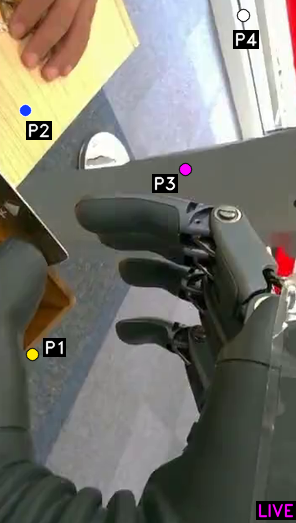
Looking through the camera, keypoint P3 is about 0.79m away.
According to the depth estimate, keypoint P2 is 0.32m from the camera.
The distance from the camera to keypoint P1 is 1.25m.
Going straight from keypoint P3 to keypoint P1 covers 0.85m.
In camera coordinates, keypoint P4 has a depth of 2.80m.
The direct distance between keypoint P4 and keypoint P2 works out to 3.17m.
